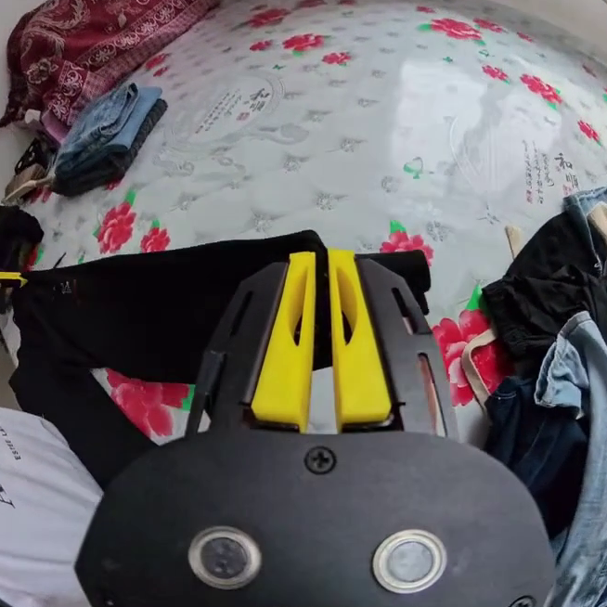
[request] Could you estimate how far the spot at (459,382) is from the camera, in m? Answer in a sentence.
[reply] The spot at (459,382) sits 0.380m from the camera.
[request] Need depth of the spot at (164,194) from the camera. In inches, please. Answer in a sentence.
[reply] The spot at (164,194) has a depth from the camera of 22.6in.
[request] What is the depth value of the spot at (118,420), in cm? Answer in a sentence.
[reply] From the lens, the spot at (118,420) is about 46.5cm away.
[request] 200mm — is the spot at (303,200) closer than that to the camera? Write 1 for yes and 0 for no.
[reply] 0
